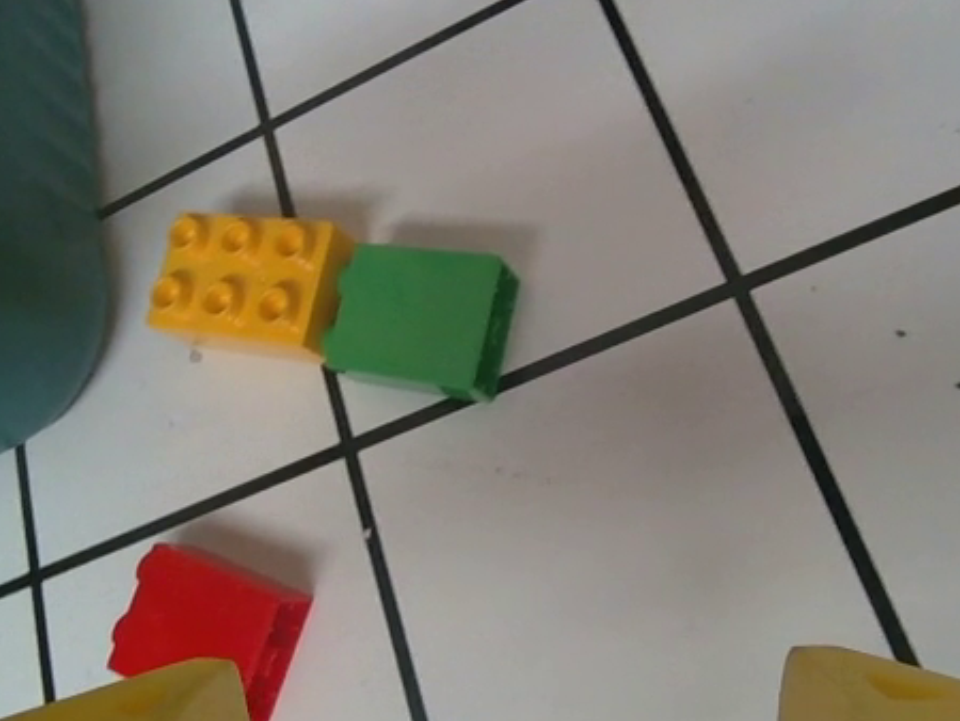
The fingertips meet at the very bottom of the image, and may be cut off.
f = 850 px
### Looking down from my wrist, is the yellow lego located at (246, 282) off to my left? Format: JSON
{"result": true}

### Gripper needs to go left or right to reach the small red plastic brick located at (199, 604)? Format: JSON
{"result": "left"}

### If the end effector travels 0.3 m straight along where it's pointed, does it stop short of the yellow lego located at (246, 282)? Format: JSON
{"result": false}

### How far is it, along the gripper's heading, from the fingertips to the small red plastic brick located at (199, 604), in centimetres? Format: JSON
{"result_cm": 8.3}

